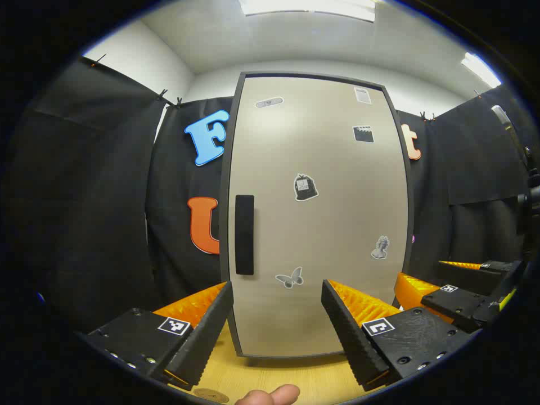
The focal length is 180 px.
Operator: Depth reading at point (245, 105)? Answer in a sentence.
Robot: It's about 13.7 inches away.
Operator: Give the pixel coordinates of the tall beige cabinet. Answer 'absent' if you can't see it.
Robot: (319, 214)
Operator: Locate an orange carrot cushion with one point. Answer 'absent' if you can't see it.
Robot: absent
Operator: depth of point (246, 104)
Tell me briefly.
Robot: Somewhere near 13.7 inches.
